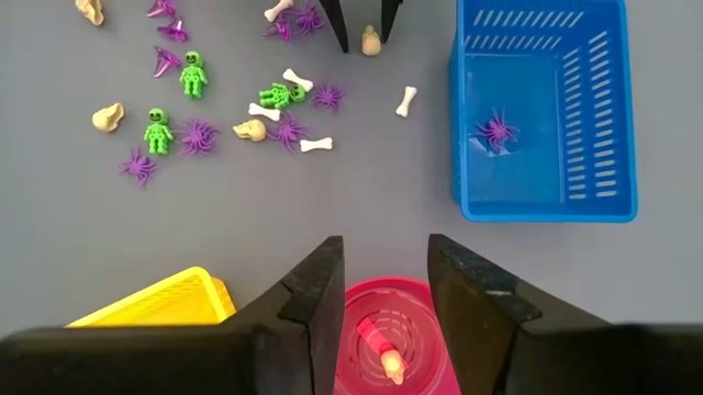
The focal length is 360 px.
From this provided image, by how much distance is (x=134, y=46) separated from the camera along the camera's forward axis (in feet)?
0.94

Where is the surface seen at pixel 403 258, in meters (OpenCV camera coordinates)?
(0.041, 0.048, 0.275)

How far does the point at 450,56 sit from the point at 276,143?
155mm

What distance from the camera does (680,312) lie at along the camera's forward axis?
0.27 metres

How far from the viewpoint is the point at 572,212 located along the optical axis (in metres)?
0.24

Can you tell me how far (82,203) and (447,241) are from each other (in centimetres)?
29.3

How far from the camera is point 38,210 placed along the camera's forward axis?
0.900ft

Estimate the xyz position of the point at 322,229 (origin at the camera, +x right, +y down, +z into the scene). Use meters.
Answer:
(-0.021, 0.026, 0.276)

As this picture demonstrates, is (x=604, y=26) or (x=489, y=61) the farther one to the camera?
(x=489, y=61)

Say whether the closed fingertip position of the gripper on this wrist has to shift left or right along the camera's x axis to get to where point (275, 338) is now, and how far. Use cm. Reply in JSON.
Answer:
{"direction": "left", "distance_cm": 1.9}

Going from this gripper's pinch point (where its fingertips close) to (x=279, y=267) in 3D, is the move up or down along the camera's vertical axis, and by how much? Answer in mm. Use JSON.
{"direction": "down", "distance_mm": 36}

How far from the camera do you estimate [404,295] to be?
0.27m

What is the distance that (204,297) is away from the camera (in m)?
0.27

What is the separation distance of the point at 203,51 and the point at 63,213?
16.7cm

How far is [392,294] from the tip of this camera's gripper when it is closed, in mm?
172

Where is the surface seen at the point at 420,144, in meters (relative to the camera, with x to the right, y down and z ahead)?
(0.055, -0.041, 0.283)

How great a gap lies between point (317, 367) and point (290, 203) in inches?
8.56

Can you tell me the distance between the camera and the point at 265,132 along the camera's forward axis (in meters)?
0.28

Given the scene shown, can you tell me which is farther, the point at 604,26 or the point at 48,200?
the point at 48,200

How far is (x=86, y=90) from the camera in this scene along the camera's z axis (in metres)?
0.28

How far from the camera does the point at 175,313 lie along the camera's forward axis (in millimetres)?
268

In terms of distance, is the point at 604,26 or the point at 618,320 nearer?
the point at 604,26

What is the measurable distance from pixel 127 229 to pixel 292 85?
0.558 feet

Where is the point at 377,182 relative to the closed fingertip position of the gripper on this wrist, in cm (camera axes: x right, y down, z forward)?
(1.1, -2.9, 17.1)

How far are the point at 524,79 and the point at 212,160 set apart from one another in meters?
0.26
